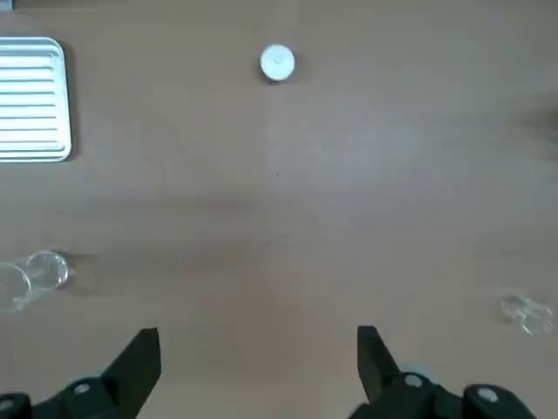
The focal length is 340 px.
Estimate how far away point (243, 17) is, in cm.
54.4
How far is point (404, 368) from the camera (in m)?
0.616
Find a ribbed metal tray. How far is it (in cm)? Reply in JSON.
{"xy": [36, 134], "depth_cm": 56.6}
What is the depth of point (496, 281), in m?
0.596
